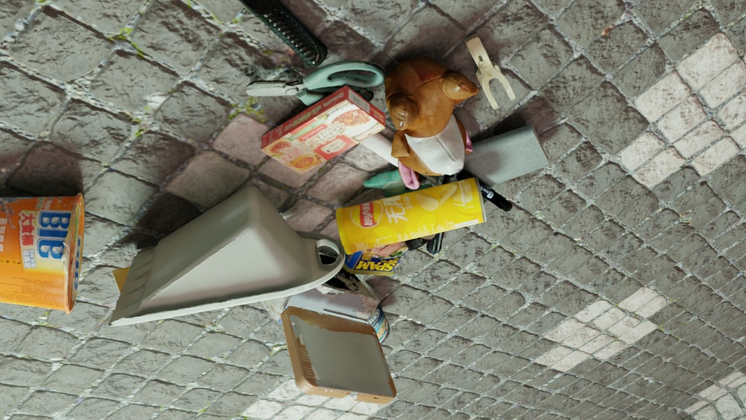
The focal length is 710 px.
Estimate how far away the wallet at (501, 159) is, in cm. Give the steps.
Edge pixels: (465, 169), (540, 144)
True span parallel to the image plane ≈ 11.9 cm
Span in pixels = √((540 − 465)² + (169 − 144)²) = 79 px
Depth = focal length × true span ÷ span in pixels = 710 × 11.9 ÷ 79 = 106.9 cm
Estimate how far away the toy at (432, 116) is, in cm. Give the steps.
Edge pixels: (417, 58), (417, 188)
True span parallel to the image plane ≈ 17.3 cm
Span in pixels = 188 − 58 = 130 px
Depth = focal length × true span ÷ span in pixels = 710 × 17.3 ÷ 130 = 94.5 cm
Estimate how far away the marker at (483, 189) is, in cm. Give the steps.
Edge pixels: (458, 172), (511, 208)
True span parallel to the image plane ≈ 10.0 cm
Span in pixels = √((511 − 458)² + (208 − 172)²) = 64 px
Depth = focal length × true span ÷ span in pixels = 710 × 10.0 ÷ 64 = 110.9 cm
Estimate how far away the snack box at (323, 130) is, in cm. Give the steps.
Edge pixels: (274, 159), (371, 103)
True span parallel to the image plane ≈ 14.4 cm
Span in pixels = √((371 − 274)² + (159 − 103)²) = 112 px
Depth = focal length × true span ÷ span in pixels = 710 × 14.4 ÷ 112 = 91.3 cm
